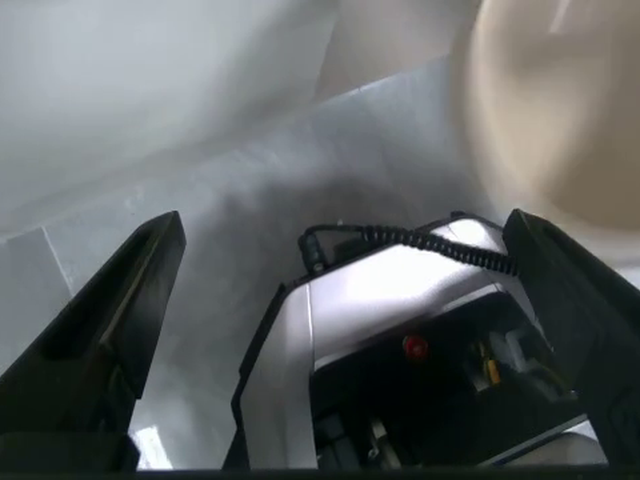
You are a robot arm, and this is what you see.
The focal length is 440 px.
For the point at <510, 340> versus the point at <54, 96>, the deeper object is the point at <510, 340>.
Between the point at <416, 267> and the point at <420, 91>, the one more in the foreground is the point at <416, 267>.
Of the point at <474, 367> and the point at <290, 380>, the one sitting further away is the point at <474, 367>.
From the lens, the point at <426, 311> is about 512 millimetres away.
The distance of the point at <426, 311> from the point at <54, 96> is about 418 millimetres.
